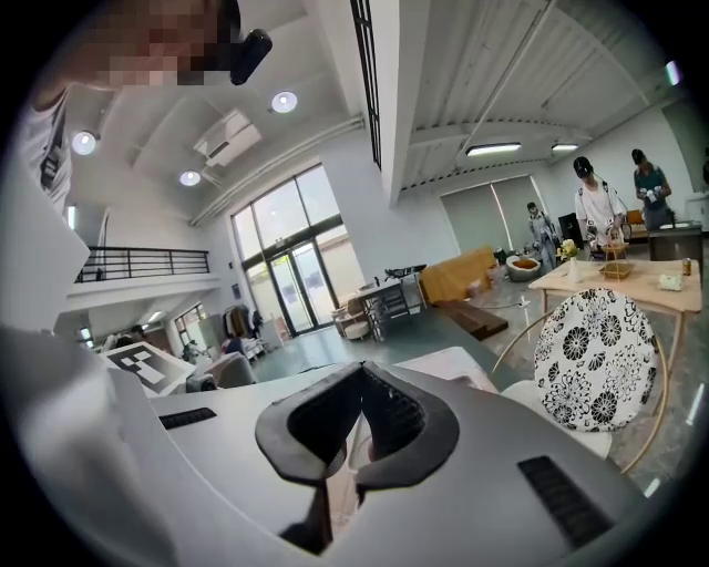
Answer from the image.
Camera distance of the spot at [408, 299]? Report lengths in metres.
Around 3.368 m.
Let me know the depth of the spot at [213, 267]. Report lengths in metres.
Around 4.103 m.
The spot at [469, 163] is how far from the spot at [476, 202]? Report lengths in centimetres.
Around 97.8 cm.
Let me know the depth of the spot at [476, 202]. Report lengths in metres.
Around 3.294 m.
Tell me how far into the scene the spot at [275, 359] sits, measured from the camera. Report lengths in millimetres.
Around 2870 mm.
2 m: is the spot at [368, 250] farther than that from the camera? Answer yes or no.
Yes.
